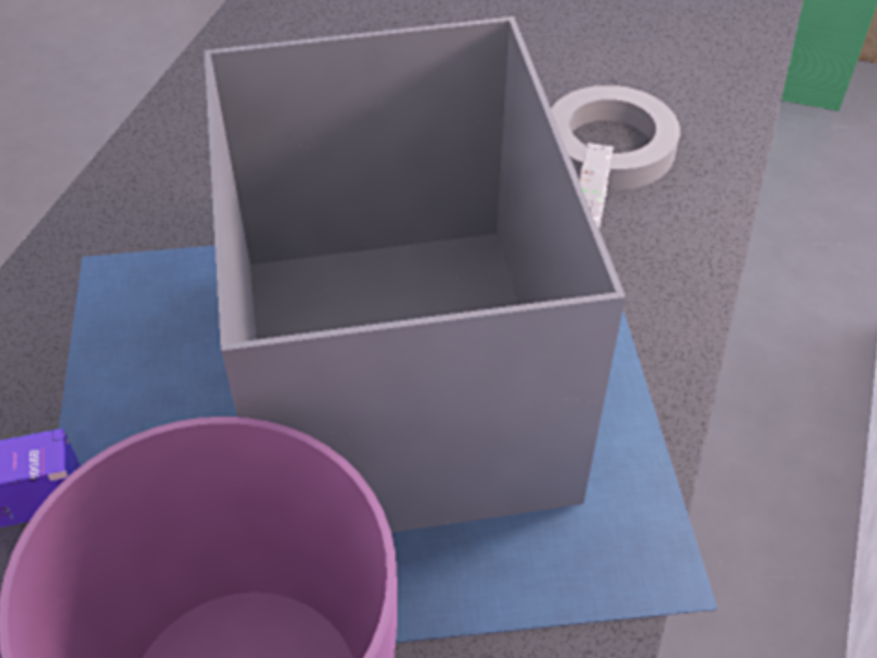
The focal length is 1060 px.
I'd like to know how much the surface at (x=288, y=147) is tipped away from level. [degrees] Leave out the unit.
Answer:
90
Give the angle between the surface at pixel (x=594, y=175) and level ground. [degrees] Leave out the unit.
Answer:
1
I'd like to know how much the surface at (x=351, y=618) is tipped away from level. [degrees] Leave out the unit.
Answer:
74
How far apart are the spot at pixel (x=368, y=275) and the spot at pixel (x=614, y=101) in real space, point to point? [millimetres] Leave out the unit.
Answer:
295
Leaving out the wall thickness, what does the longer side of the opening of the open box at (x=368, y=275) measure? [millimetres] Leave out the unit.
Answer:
256
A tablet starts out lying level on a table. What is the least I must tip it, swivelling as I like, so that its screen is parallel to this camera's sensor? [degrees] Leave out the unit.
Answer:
41
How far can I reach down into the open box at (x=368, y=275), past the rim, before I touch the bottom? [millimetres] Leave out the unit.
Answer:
201
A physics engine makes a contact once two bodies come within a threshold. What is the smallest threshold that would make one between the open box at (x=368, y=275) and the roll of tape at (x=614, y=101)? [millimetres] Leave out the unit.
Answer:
94
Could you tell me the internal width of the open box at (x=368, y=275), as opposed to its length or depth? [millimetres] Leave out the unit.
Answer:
203
